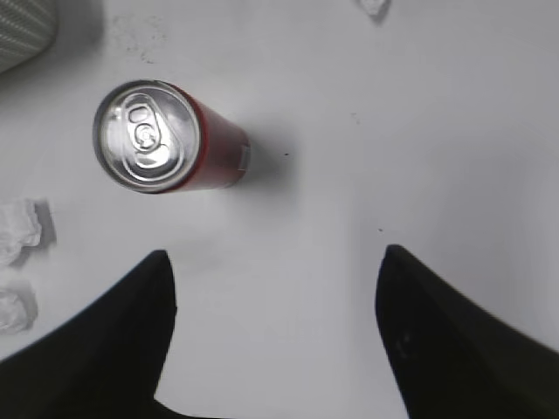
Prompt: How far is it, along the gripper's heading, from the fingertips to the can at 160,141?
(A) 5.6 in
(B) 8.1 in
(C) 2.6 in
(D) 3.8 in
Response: D

